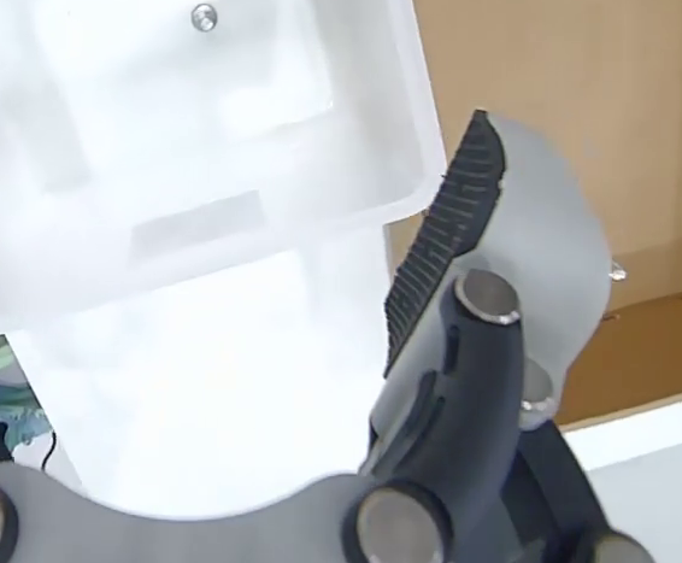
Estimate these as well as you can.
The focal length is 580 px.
### Is point (666, 252) nearer to the camera than the small screw located at (200, 15), or the other way round?
The small screw located at (200, 15).

### Tell me the distance from the viewpoint to point (597, 138). In mm, please.
343 millimeters.

### Find the distance between point (248, 422) and the camera. In mm, please.
412 millimeters.

### Give me the depth of point (211, 280). In mm, please.
344 millimeters.

### Please give distance of point (640, 230) from the small screw located at (200, 15). In mm, please.
288 millimeters.

### Point (585, 352) is how far from the camera? In mm, please.
395 millimeters.

### Which one is closer to the lens, point (640, 230) or point (334, 457), in this image?
Point (640, 230).

### What's the straight distance from point (248, 422) over to point (666, 252)? In mm, please.
281 millimeters.

